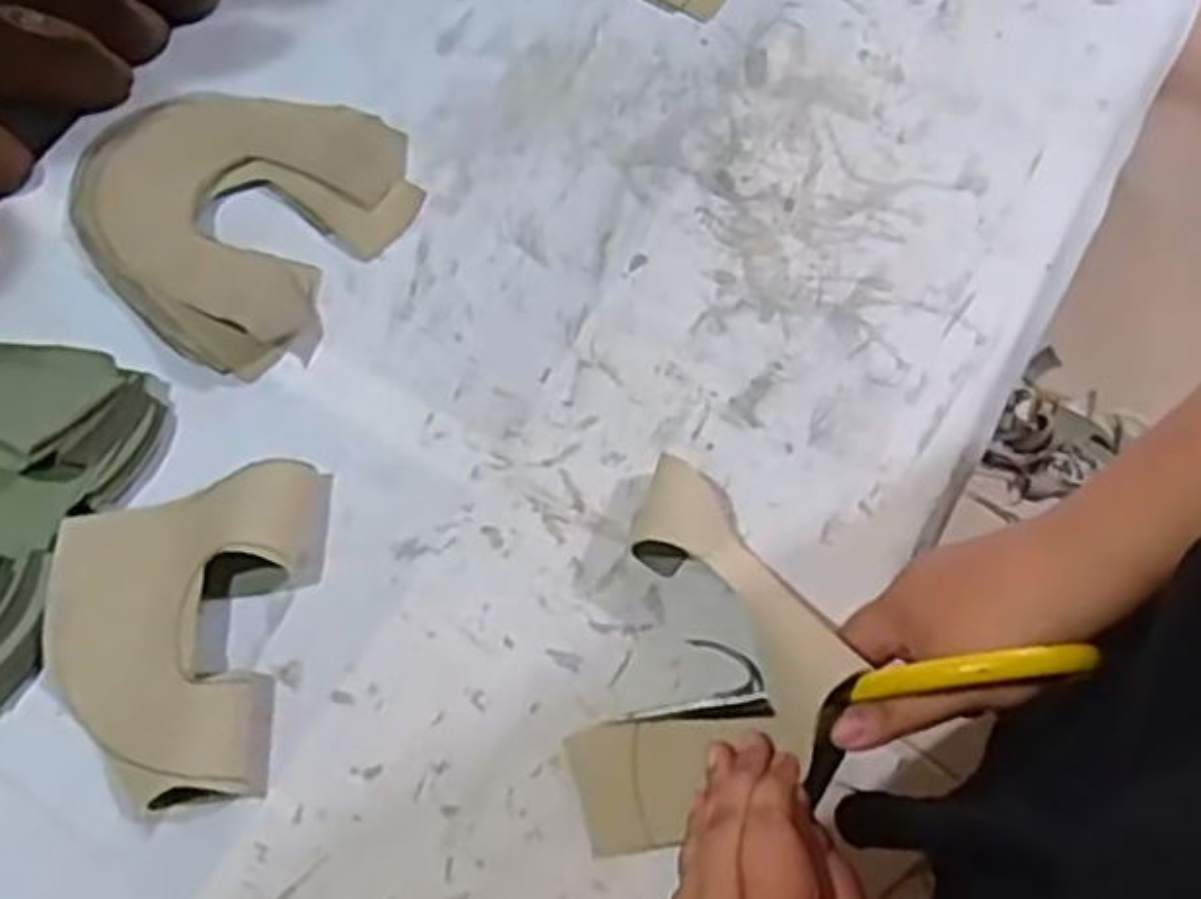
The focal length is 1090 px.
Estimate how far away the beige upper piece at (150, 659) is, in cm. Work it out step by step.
Edge pixels: (256, 461), (254, 796)
Physical size ≈ 15.9 cm
Size in pixels = √((256 − 254)² + (796 − 461)²) = 335 px
Depth = focal length × physical size / size in pixels = 1090 × 15.9 / 335 = 51.7 cm
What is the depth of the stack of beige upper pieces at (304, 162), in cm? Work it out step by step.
Edge pixels: (379, 118), (166, 344)
Physical size ≈ 18.2 cm
Size in pixels = √((379 − 166)² + (344 − 118)²) = 311 px
Depth = focal length × physical size / size in pixels = 1090 × 18.2 / 311 = 63.8 cm
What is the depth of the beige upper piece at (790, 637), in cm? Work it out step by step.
Edge pixels: (711, 480), (594, 857)
Physical size ≈ 18.2 cm
Size in pixels = √((711 − 594)² + (857 − 480)²) = 395 px
Depth = focal length × physical size / size in pixels = 1090 × 18.2 / 395 = 50.2 cm
